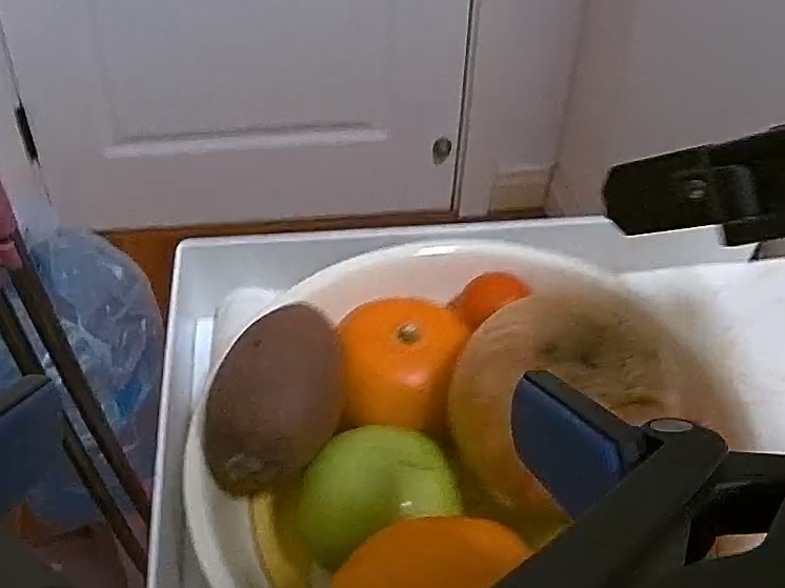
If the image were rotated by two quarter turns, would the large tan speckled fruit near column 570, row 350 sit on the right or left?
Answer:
Left
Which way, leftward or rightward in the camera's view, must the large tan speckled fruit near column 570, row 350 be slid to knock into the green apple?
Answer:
Leftward
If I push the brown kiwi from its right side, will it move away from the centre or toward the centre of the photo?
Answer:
Away from the centre
